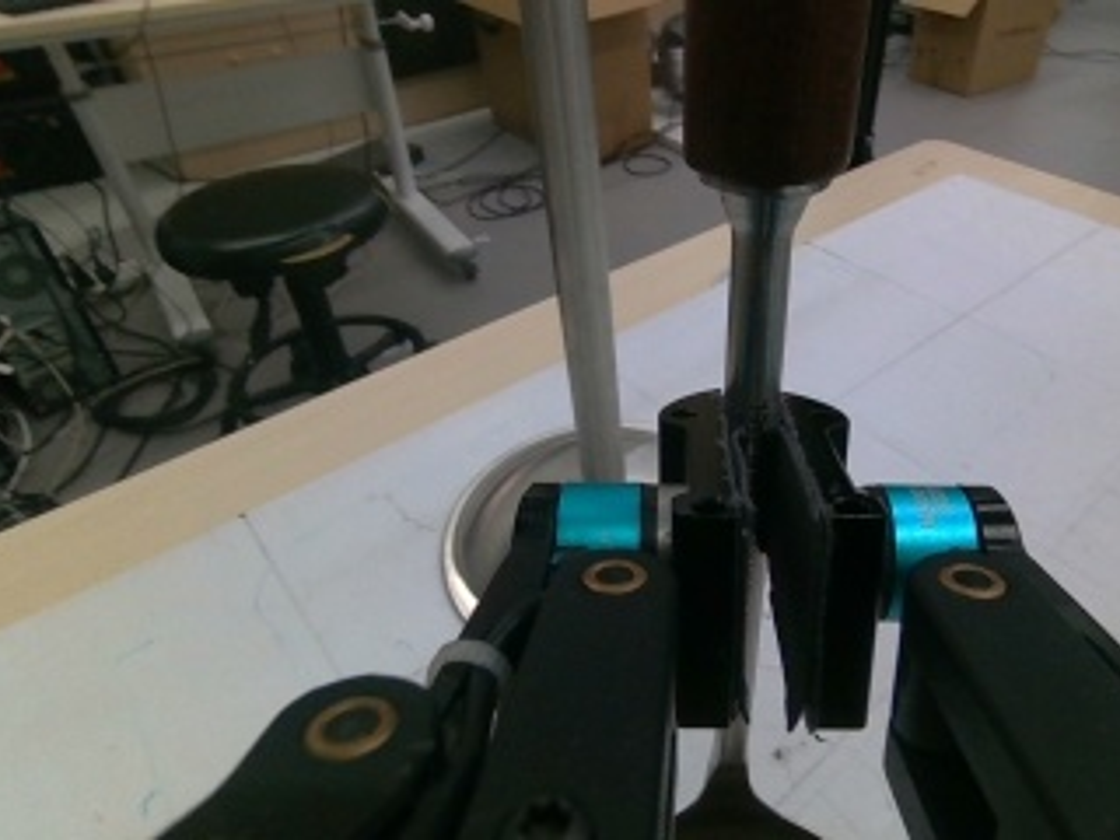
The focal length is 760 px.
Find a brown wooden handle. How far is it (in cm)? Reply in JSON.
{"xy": [771, 47], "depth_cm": 8.1}
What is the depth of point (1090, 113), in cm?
270.6
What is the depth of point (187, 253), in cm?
98.0
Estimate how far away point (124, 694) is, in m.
0.285
